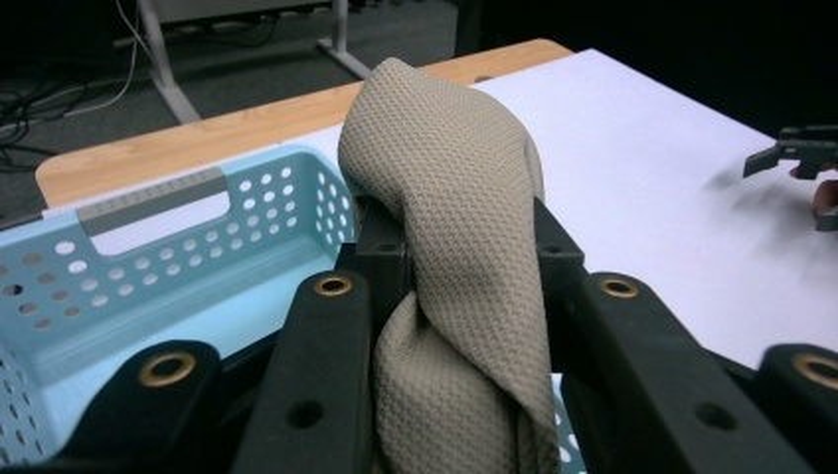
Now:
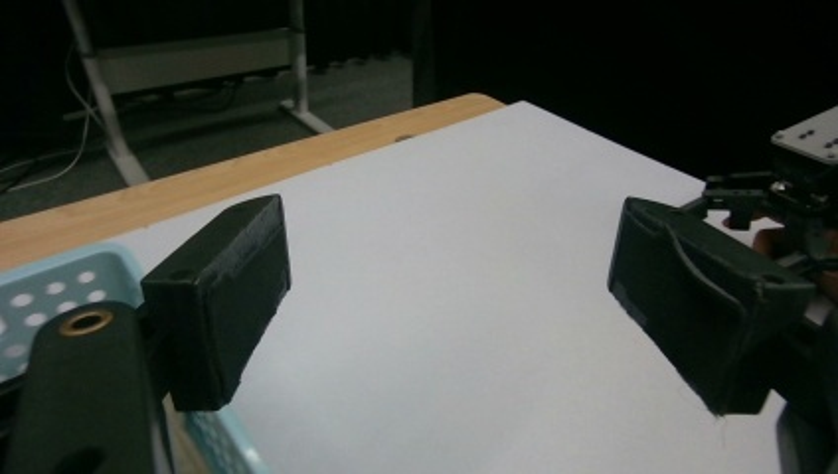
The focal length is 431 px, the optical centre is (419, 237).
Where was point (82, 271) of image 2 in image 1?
[284, 167]
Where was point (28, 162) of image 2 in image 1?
[79, 89]
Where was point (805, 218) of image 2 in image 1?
out of view
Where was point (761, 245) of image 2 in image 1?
[823, 195]
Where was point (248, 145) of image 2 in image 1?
[288, 82]
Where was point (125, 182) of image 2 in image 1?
[173, 113]
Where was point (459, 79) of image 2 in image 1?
[507, 25]
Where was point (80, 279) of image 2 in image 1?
[282, 173]
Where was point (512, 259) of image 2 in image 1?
[597, 192]
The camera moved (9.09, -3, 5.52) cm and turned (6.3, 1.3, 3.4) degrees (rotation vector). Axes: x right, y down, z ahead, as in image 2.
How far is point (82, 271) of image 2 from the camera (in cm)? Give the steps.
Same point in image 1: (284, 167)
Lens distortion: small
Without the rotation = (284, 167) rotated by (-6.3, -1.3, -3.4) degrees = (272, 223)
Parallax in x = 272 - 82 = 190 px
Pixels from centre = 272 - 419 = -147 px
Depth = (focal length * move right - pixels from centre * move ahead) / parallax = (431 * 9.09 - (-147) * 5.52) / 190 = (3917.79 - (-811.44)) / 190 = 4729.23 / 190 = 24.9 cm
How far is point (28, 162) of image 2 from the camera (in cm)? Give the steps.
Same point in image 1: (79, 89)
Lens distortion: small
Without the rotation = (79, 89) rotated by (-6.3, -1.3, -3.4) degrees = (66, 158)
Parallax in x = 66 - 28 = 38 px
Pixels from centre = 66 - 419 = -353 px
Depth = (focal length * move right - pixels from centre * move ahead) / parallax = (431 * 9.09 - (-353) * 5.52) / 38 = (3917.79 - (-1948.56)) / 38 = 5866.35 / 38 = 154.4 cm
